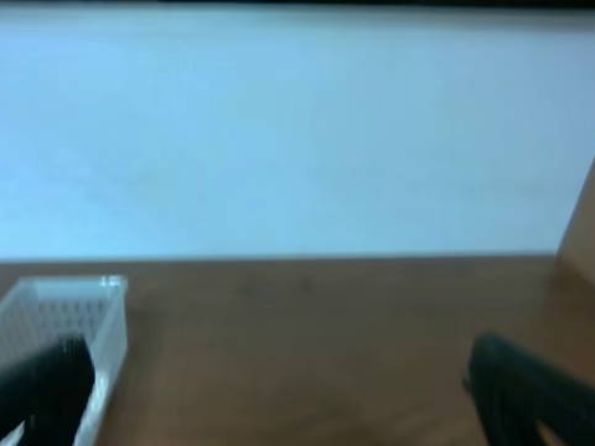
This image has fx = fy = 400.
Which way must you shift to be aligned with the white container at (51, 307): left or right?
Answer:
left
In the direction the gripper is pointing, how far off is the white container, in mm? Leave out the unit.
Answer:
300
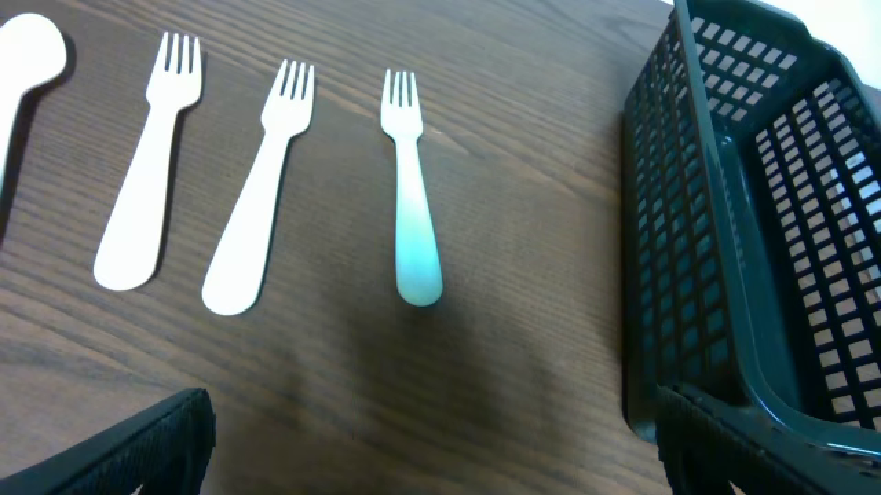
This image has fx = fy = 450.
Which way must you shift to be aligned with the white spoon: left or right?
Answer:
left
In the direction the gripper is pointing, how far off is the fork at (234, 279), in mm? Leave out the unit.
Answer:
101
